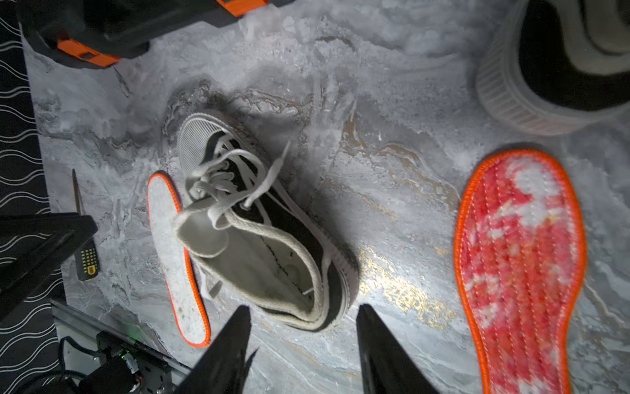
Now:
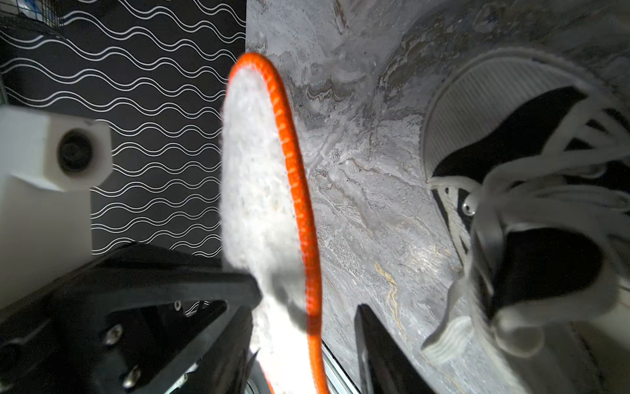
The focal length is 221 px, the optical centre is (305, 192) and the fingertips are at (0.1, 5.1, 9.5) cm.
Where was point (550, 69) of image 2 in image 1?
[212, 123]
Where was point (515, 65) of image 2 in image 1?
[200, 121]
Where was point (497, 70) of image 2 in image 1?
[195, 124]
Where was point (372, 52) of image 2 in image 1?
[152, 111]
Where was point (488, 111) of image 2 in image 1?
[198, 145]
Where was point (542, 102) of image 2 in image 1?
[211, 139]
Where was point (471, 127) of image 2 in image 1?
[196, 154]
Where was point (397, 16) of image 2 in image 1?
[161, 89]
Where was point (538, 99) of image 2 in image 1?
[211, 138]
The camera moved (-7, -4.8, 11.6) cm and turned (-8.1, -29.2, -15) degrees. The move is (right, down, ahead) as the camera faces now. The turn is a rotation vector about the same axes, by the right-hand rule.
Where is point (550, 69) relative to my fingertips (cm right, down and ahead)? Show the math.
In image 1: (212, 123)
Lens distortion: small
Corrected for the turn = (212, 123) rotated by (8.1, 29.2, 15) degrees = (352, 84)
Disparity in x = 352 − 550 = -198 px
Pixels from centre = 352 − 305 = 47 px
Depth = (focal length × move right − pixels from centre × move ahead) ÷ disparity = (221 × (-7) − 47 × 11.6) ÷ (-198) = (-1547 − 545.2) ÷ (-198) = -2092.2 ÷ (-198) = 10.6 cm
Right of the camera ≈ 11.8 cm
Down from the camera ≈ -5.5 cm
Offset = (right, down, depth) − fingertips = (11.8, -5.5, 10.6) − (0.1, 5.1, 9.5) = (11.7, -10.6, 1.1) cm
Between the fingers? no
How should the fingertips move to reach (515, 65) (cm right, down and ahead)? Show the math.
In image 1: (200, 121)
Lens distortion: small
Corrected for the turn = (200, 121) rotated by (8.1, 29.2, 15) degrees = (341, 82)
Disparity in x = 341 − 515 = -174 px
Pixels from centre = 341 − 305 = 36 px
Depth = (focal length × move right − pixels from centre × move ahead) ÷ disparity = (221 × (-7) − 36 × 11.6) ÷ (-174) = (-1547 − 417.6) ÷ (-174) = -1964.6 ÷ (-174) = 11.3 cm
Right of the camera ≈ 10.9 cm
Down from the camera ≈ -6.1 cm
Offset = (right, down, depth) − fingertips = (10.9, -6.1, 11.3) − (0.1, 5.1, 9.5) = (10.8, -11.2, 1.8) cm
Between the fingers? no
